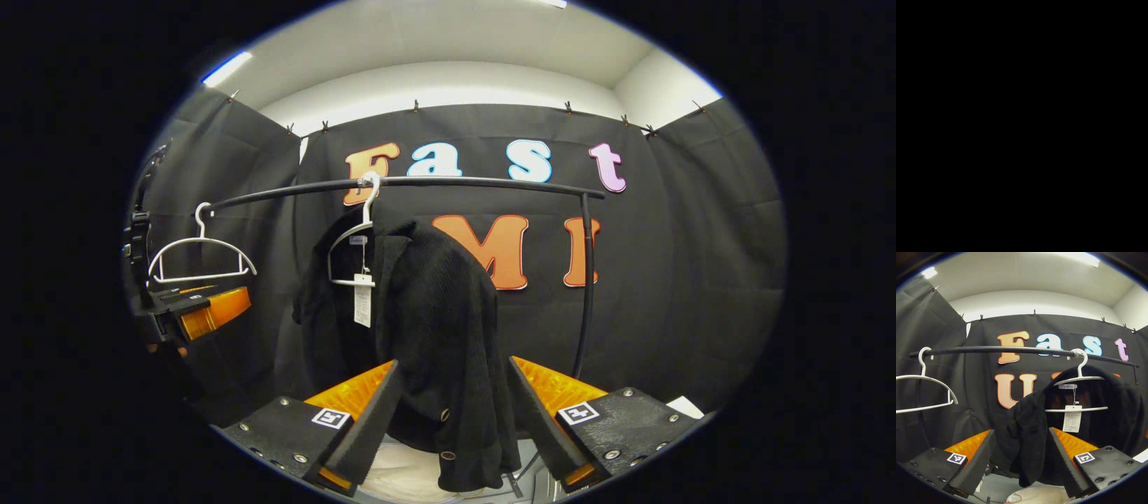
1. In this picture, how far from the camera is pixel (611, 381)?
Looks like 78.5 cm.
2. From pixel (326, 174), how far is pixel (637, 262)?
Approximately 164.2 cm.
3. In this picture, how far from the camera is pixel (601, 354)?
It's about 81.1 cm away.
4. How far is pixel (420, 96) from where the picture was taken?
About 100.5 cm from the camera.
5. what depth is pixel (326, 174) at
It's 96.4 cm away.
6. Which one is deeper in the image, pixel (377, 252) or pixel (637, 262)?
Pixel (637, 262) is the farther one.
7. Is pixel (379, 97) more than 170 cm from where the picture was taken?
No.
